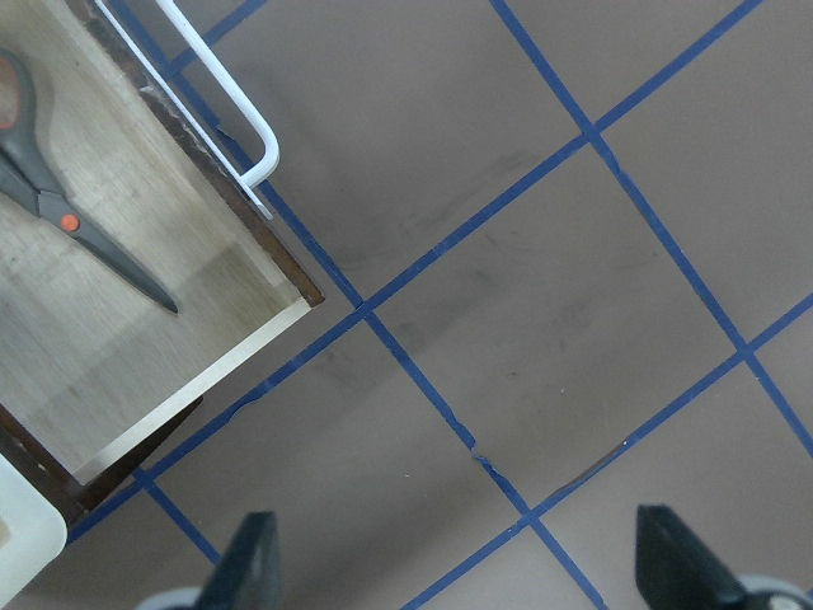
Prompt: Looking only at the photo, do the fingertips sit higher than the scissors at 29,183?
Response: no

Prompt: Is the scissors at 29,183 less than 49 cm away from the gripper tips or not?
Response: yes

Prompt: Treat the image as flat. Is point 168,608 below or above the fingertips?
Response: below

